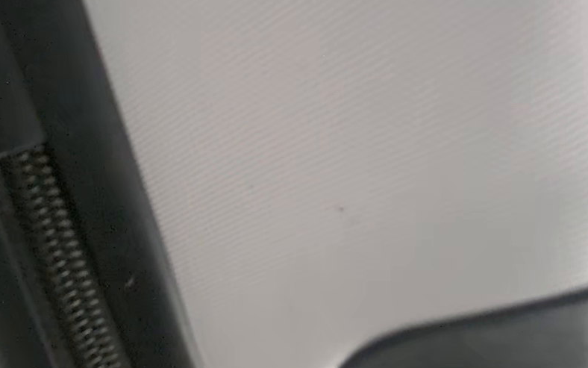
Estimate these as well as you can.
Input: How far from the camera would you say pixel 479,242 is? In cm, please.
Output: 8.0 centimeters
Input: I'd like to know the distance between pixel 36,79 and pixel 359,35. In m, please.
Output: 0.044 meters
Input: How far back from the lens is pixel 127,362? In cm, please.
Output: 8.3 centimeters
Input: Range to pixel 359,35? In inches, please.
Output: 2.8 inches
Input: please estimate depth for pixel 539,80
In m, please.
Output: 0.075 meters
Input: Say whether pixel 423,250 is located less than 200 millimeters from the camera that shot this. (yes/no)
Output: yes
